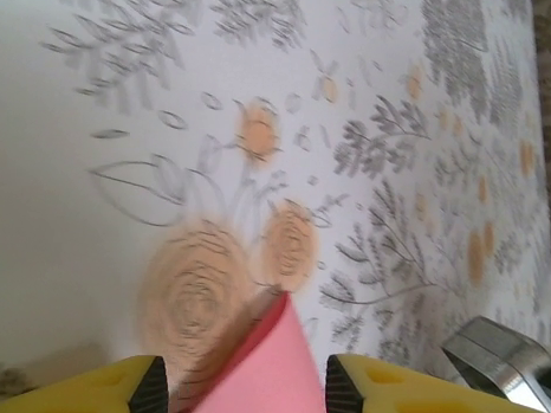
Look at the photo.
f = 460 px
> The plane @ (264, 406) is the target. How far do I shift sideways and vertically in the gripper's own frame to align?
right: 5 millimeters, down: 33 millimeters
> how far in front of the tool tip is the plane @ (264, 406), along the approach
20 millimeters
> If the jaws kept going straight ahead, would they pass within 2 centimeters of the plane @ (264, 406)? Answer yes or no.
no
